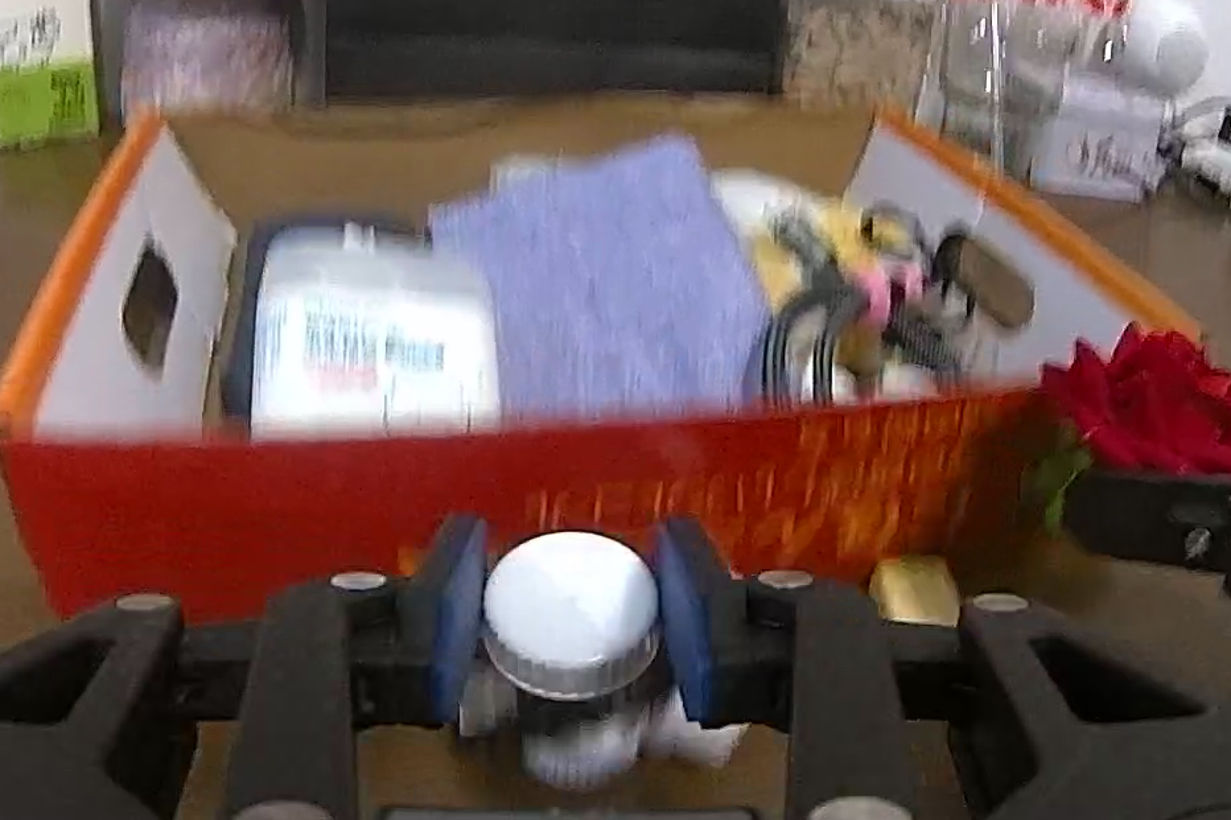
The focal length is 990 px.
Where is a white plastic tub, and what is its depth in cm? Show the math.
Pixel: (373, 351)
Edges: (252, 334), (495, 324)
Span in the image = sqrt((495 - 252)**2 + (334 - 324)**2) = 243 px
Physical span ~ 6.4 cm
Distance from the camera = focal length * physical span / span in the image = 990 * 6.4 / 243 = 26.1 cm
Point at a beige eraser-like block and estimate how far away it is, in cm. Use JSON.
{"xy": [915, 589], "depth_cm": 24.6}
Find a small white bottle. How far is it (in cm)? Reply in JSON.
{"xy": [572, 634], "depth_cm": 12.2}
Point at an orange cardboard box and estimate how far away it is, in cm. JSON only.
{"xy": [344, 510], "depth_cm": 20.7}
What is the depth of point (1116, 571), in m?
0.271
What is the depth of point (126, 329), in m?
0.270
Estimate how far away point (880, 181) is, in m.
0.440
